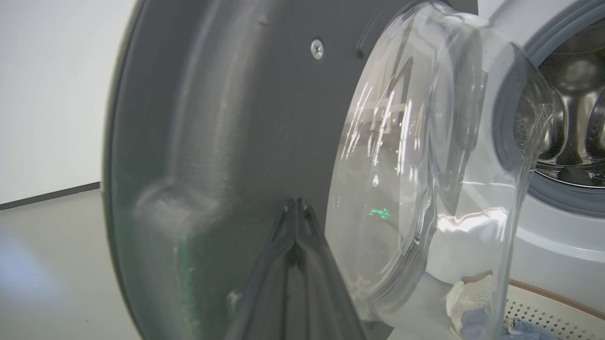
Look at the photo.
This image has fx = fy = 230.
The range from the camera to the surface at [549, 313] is 403 mm.
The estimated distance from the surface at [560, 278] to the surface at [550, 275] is 18 mm.
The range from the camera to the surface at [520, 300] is 432 mm.
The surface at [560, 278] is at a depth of 399 mm.
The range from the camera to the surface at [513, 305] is 439 mm.
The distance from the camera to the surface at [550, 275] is 405 mm.
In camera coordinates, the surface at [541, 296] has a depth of 412 mm.
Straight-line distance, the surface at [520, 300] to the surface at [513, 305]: 18 mm.
